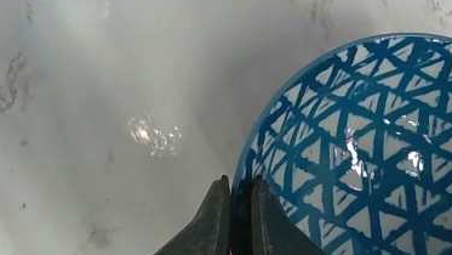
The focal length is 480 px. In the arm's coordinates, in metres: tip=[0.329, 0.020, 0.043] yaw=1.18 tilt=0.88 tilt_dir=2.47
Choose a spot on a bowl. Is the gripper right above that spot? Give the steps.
Bowl: at (418, 158)
Where the gripper would land: (242, 192)
Error right in the image ≈ 0.077 m
Error up in the image ≈ 0.008 m
Image right, in the arm's axes = (cos(yaw), sin(yaw)) = (cos(1.18), sin(1.18)) = (0.381, 0.925)
Image up, in the arm's axes = (-sin(yaw), cos(yaw)) = (-0.925, 0.381)
Move = error right × image right + error up × image up = 0.077 × (0.381, 0.925) + 0.008 × (-0.925, 0.381) = (0.022, 0.074) m
New position = tip + move = (0.329, 0.020) + (0.022, 0.074) = (0.351, 0.094) m
Length of the move = √(0.022² + 0.074²) = 0.077 m
Lined up (within 0.02 m)? 0.077 ≥ 0.02, so no
